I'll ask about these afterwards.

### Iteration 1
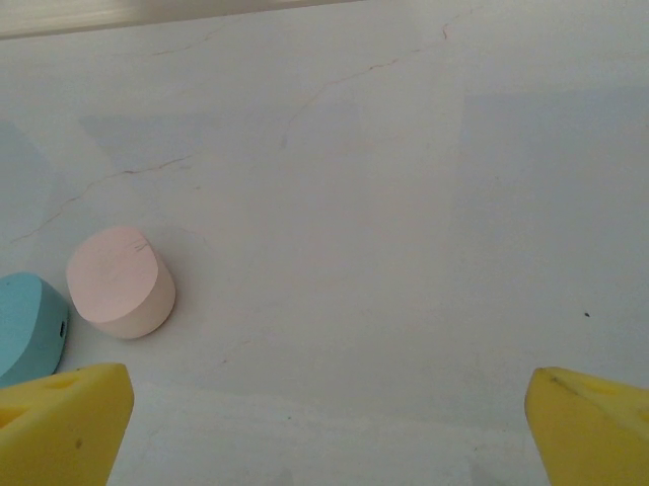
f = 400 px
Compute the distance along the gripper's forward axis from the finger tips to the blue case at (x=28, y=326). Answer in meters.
Approx. 0.068 m

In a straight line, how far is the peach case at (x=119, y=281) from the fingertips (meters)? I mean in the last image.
Approx. 0.127 m


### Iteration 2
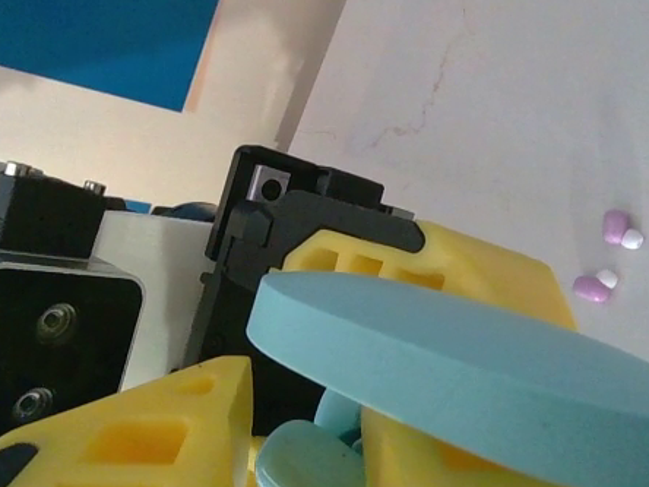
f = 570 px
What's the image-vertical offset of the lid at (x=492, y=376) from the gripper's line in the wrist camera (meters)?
Up 0.030 m

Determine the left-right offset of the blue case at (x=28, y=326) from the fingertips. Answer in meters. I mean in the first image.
Left 0.132 m


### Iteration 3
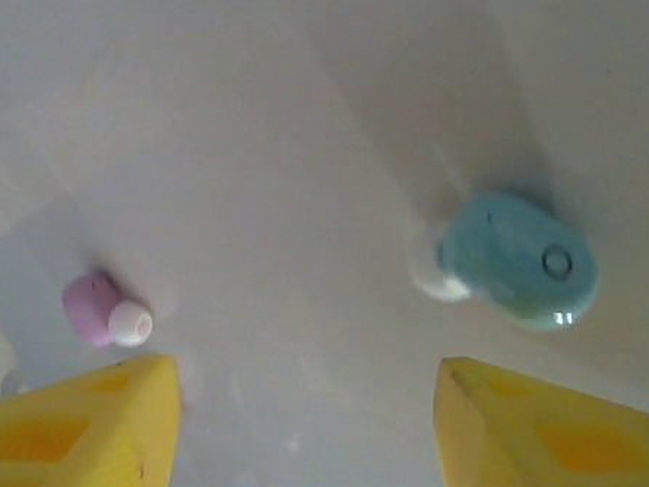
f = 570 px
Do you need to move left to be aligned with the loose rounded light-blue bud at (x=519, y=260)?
No


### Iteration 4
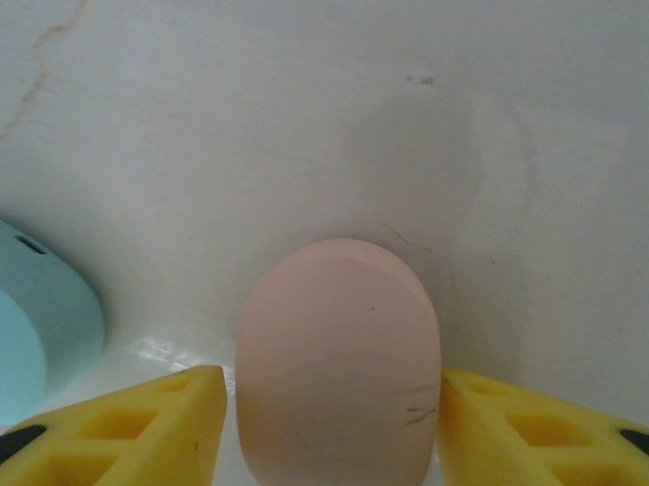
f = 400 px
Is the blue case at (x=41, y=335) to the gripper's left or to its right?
Left

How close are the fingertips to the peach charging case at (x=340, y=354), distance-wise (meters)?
Approx. 0.025 m

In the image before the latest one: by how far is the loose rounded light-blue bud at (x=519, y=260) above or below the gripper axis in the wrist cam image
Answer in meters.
Up 0.027 m


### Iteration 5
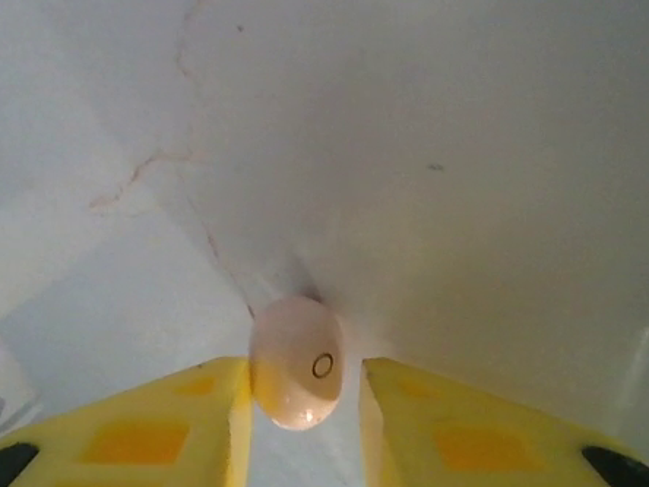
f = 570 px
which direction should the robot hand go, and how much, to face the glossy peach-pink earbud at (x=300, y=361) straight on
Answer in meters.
Left 0.001 m and up 0.006 m

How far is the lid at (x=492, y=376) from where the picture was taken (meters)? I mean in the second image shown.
Approx. 0.055 m

